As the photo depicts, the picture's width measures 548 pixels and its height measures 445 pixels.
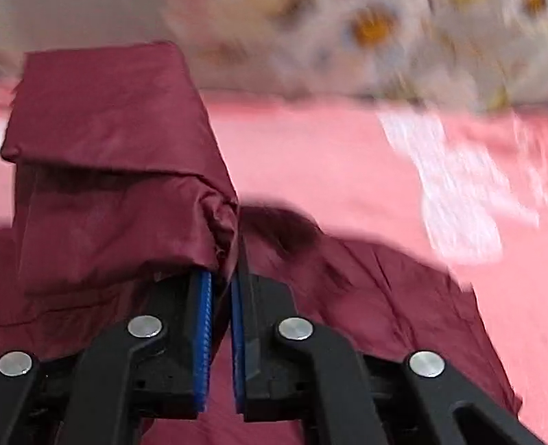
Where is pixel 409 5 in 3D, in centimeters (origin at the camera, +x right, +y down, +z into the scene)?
(18.9, -27.6, 48.7)

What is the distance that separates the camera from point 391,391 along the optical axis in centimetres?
7.4

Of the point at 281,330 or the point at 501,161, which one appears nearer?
the point at 281,330

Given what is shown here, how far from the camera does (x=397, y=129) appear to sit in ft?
1.983

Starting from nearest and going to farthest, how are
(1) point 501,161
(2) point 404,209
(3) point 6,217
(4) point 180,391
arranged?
1. (4) point 180,391
2. (3) point 6,217
3. (2) point 404,209
4. (1) point 501,161

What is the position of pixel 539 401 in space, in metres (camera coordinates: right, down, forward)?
(0.273, 0.197, 0.345)

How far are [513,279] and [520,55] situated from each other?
1.324ft

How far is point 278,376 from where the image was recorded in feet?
0.251

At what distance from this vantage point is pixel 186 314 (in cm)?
8.8

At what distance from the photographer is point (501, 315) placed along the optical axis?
1.381 feet

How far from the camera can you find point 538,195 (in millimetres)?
599

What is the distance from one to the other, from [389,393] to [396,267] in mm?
358

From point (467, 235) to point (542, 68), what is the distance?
40.5 centimetres

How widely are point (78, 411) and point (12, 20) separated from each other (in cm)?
46.7

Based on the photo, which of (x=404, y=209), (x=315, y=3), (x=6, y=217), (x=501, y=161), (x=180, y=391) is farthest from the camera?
(x=501, y=161)

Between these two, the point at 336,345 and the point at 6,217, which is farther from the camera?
the point at 6,217

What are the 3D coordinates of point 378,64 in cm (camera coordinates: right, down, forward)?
(15.3, -21.7, 56.0)

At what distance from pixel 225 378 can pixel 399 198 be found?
349 millimetres

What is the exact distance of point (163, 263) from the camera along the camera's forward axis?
97 mm

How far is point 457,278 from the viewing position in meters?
0.449

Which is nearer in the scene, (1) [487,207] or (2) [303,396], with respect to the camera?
(2) [303,396]

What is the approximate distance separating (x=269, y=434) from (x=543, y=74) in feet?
2.461

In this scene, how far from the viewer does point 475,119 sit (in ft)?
2.199
